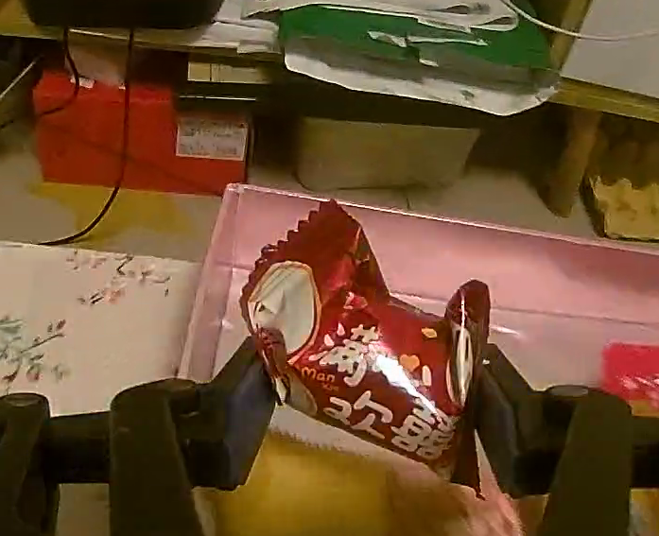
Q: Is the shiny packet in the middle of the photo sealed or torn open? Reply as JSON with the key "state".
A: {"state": "sealed"}
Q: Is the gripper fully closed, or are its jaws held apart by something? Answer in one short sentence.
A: The jaws are held apart by a red packet gripped between them.
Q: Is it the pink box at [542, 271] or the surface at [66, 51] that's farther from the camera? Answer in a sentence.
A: That's the surface at [66, 51].
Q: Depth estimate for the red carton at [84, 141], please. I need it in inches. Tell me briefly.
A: Depth: 26.6 inches.
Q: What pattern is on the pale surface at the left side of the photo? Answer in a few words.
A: Flowers on thin branches
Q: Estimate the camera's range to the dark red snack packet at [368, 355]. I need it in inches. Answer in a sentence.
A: It's 5.0 inches away.
